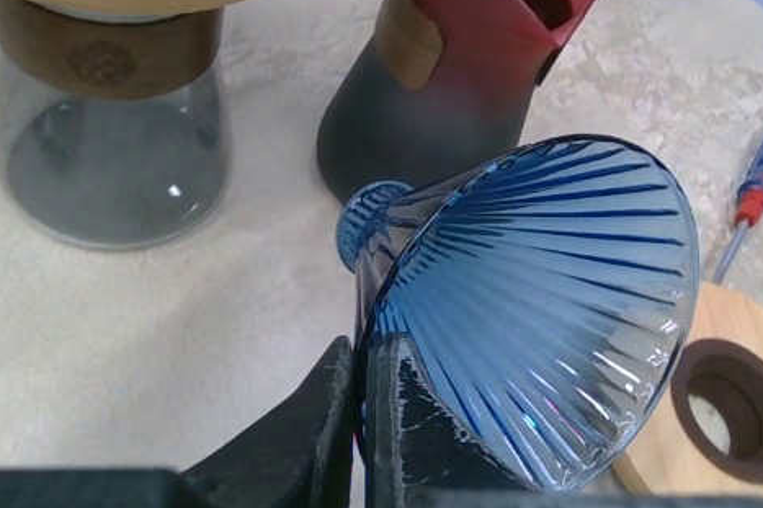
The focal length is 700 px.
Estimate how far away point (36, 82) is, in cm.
21.1
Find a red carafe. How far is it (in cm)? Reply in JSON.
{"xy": [476, 26], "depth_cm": 23.0}
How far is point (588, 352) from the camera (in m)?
0.18
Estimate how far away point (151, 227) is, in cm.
27.0
